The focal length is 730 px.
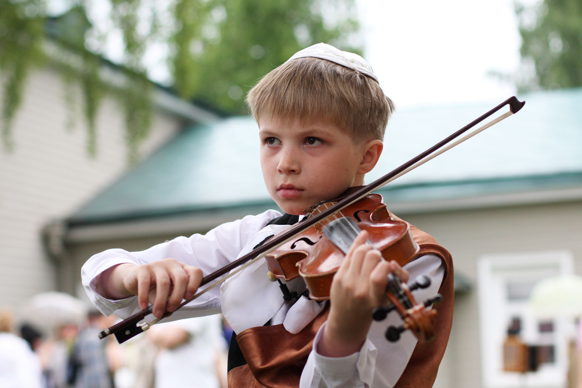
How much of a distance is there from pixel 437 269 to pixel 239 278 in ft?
1.42

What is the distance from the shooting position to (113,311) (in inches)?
65.5

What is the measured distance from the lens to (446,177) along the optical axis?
10.4m

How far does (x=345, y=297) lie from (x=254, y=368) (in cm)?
36

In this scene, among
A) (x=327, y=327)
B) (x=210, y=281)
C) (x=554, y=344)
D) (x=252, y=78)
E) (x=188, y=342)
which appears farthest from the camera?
(x=252, y=78)

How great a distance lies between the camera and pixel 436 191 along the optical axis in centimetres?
1019

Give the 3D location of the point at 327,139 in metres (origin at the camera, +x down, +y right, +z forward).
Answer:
(-0.11, 0.08, 1.52)

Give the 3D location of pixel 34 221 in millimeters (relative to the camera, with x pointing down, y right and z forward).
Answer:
(422, -3992, 11416)

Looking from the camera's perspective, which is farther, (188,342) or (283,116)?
(188,342)

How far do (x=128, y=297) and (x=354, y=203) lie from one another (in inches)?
21.4

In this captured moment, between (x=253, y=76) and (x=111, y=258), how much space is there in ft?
69.1

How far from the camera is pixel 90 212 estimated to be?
11724 mm

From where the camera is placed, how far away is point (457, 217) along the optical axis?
10.3m

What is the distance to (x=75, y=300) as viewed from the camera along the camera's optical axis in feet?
32.2

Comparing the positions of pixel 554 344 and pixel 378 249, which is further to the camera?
pixel 554 344

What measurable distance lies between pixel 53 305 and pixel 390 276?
874cm

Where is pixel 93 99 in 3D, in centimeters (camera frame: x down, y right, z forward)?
(-92, -191, 708)

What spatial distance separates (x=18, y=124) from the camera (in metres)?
11.1

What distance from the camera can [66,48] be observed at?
23.8ft

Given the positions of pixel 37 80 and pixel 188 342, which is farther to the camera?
pixel 37 80

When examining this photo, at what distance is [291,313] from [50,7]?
6032mm

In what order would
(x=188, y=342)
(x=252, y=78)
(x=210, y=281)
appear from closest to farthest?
(x=210, y=281) < (x=188, y=342) < (x=252, y=78)

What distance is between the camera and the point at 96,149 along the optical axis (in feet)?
26.8
